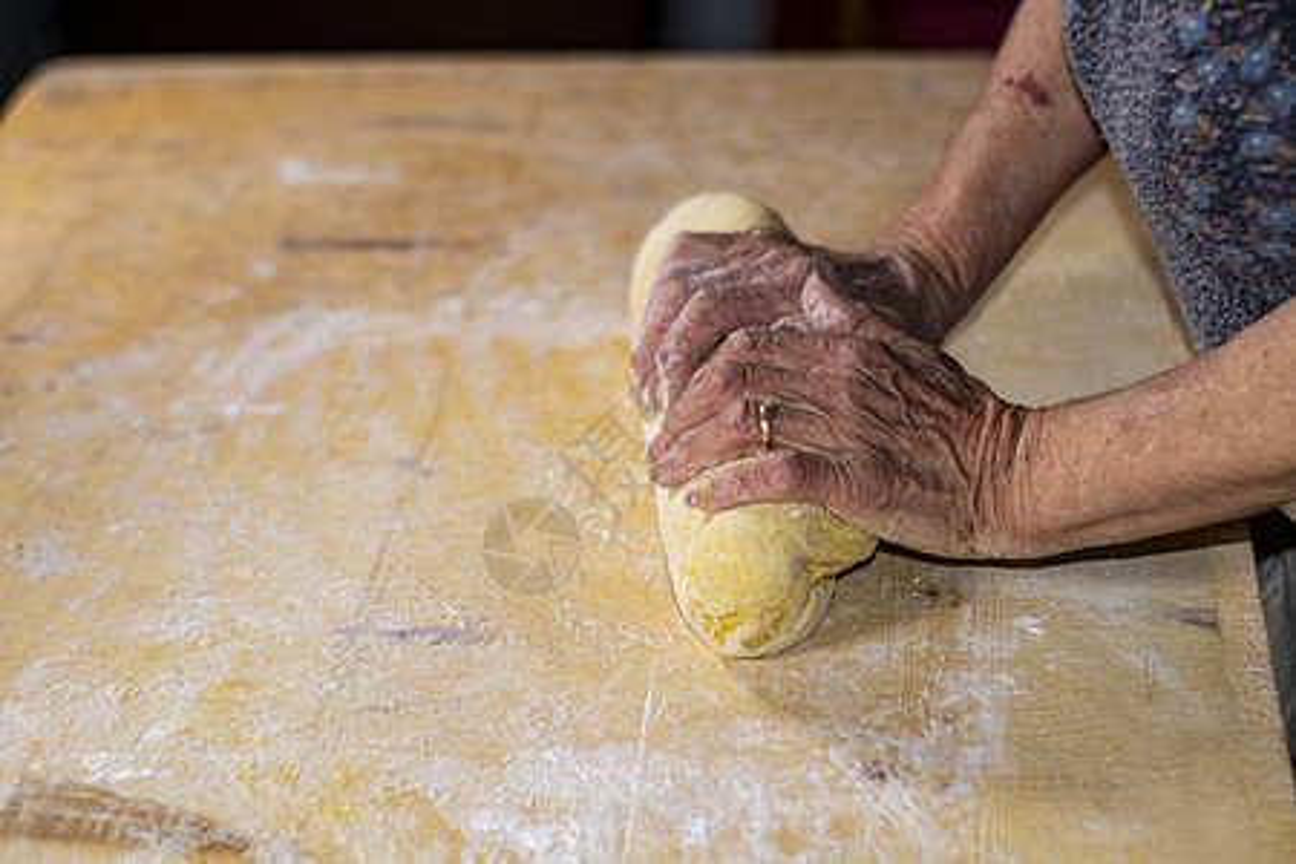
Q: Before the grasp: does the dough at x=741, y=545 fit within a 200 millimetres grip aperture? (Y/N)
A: Y.
